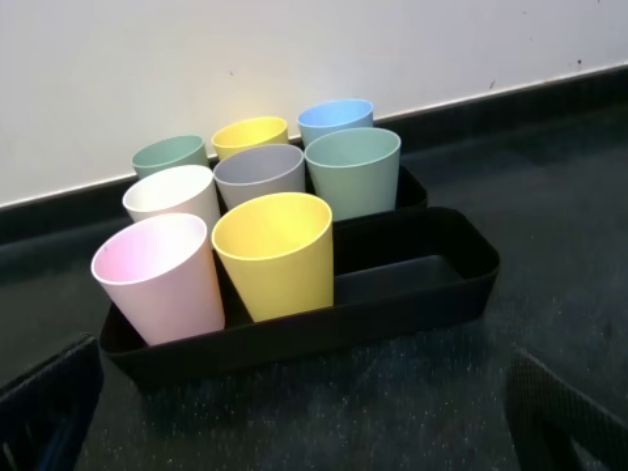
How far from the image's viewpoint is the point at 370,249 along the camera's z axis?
344mm

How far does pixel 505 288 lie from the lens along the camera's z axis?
0.315 meters

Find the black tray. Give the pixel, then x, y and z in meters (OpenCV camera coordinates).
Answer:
(420,262), at (0.085, 0.022, 0.351)

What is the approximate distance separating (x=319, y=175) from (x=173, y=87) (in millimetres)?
234

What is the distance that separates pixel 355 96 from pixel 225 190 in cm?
23.2

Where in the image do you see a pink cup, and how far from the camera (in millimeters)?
[161, 274], 238 millimeters

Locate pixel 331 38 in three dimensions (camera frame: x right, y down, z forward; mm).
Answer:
(18, -214, 463)

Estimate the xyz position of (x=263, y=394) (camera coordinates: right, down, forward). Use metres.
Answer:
(-0.033, 0.102, 0.269)

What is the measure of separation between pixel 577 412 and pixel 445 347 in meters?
0.208

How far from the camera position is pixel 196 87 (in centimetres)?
46.8

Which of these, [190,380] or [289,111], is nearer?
[190,380]

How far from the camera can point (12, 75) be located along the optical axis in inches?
17.09

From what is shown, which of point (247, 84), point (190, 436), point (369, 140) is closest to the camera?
point (190, 436)

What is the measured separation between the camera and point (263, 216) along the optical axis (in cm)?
29.8

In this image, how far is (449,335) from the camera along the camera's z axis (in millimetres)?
286

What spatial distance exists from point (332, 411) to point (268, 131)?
0.309 m

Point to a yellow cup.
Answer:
(278, 251)

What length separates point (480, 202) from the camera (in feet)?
1.345

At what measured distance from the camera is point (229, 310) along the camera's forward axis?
32.5 cm

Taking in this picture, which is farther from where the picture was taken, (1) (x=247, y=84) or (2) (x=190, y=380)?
(1) (x=247, y=84)
